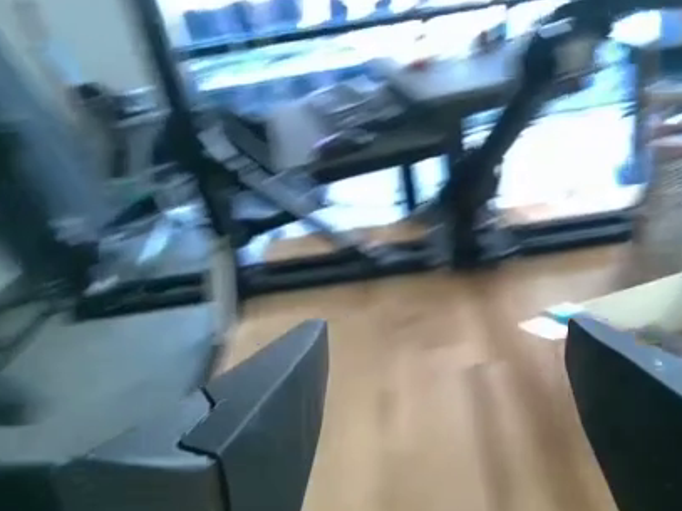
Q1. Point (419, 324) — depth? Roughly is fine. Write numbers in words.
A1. Seventy-three centimetres

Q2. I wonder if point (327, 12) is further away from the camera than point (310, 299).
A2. Yes

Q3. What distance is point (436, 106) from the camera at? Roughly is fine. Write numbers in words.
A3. One hundred twenty-one centimetres

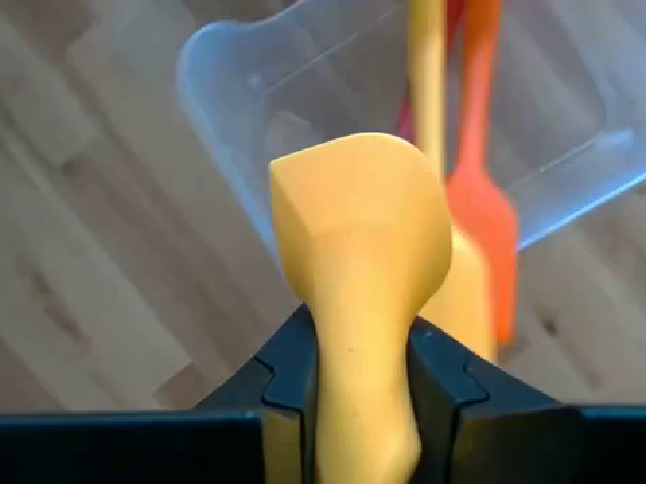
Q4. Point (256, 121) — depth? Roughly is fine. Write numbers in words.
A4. Twenty-five centimetres

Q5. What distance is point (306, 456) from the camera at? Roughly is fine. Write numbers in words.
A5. Six centimetres

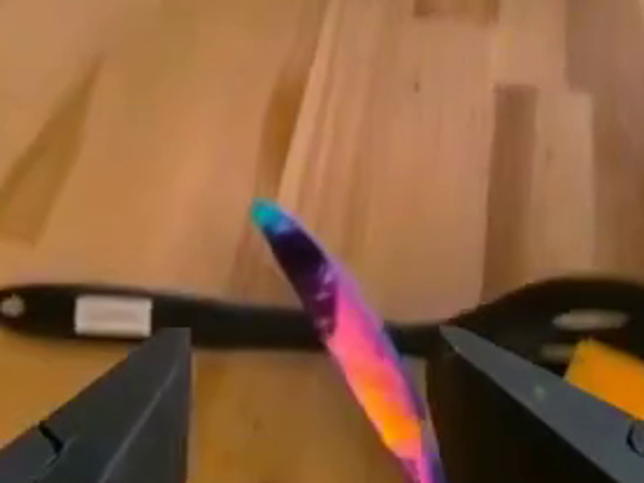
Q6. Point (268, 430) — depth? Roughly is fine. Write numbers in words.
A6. Twenty-seven centimetres

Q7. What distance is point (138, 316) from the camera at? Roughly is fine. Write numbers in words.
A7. Twenty-eight centimetres

